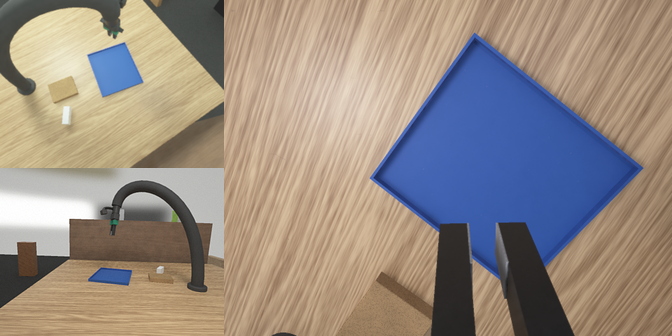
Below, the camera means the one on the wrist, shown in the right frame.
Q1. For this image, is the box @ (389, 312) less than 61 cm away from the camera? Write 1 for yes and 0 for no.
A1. 1

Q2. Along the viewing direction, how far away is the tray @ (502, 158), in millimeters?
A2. Its depth is about 355 mm.

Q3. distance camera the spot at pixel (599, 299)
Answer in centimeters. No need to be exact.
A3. About 38 cm from the camera.

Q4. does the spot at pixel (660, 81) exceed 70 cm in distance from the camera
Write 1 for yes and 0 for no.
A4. 0

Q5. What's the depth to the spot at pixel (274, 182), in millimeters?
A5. Its depth is about 404 mm.

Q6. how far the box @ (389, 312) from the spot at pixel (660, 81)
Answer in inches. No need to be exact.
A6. About 18 in.

